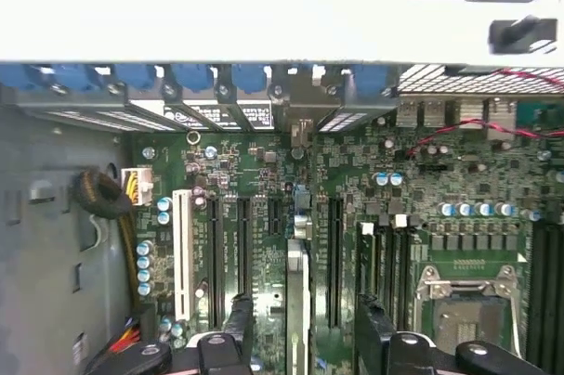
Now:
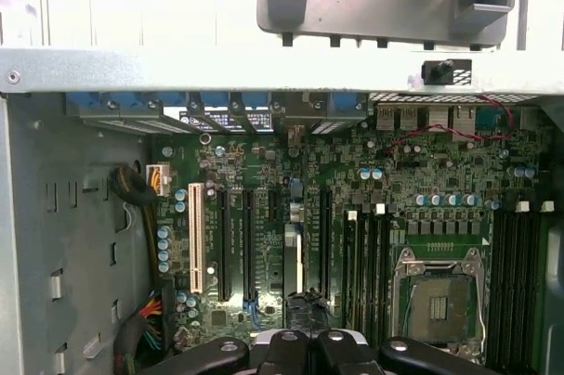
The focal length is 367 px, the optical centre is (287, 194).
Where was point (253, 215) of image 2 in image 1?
[249, 228]
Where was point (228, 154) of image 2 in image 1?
[220, 156]
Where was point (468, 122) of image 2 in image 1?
[507, 117]
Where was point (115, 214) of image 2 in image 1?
[80, 229]
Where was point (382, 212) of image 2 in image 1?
[403, 224]
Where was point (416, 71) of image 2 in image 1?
[483, 33]
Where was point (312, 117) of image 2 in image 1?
[325, 106]
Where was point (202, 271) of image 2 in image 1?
[189, 294]
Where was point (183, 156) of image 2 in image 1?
[167, 158]
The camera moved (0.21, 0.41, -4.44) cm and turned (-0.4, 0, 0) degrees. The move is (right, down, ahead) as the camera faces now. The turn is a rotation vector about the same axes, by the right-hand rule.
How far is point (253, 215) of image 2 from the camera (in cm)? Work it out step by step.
Match in image 1: (249, 228)
Lens distortion: small
With the camera's turn undone = (249, 228) rotated by (0.4, 0, 0) degrees = (249, 225)
Shift in y = 225 − 215 = 10 px
Pixels from centre = 225 − 194 = 31 px
Depth = (focal length × move down − pixels from centre × move ahead) ÷ shift = (367 × 0.41 − 31 × (-4.44)) ÷ 10 = (150.47 − (-137.64)) ÷ 10 = 288.11 ÷ 10 = 28.8 cm
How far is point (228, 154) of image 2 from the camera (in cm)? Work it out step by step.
Match in image 1: (220, 156)
Lens distortion: small
With the camera's turn undone = (220, 156) rotated by (0.4, 0, 0) degrees = (220, 153)
Shift in x = 220 − 228 = -8 px, too small to triangulate
Estimated depth ≈ 29.0 cm
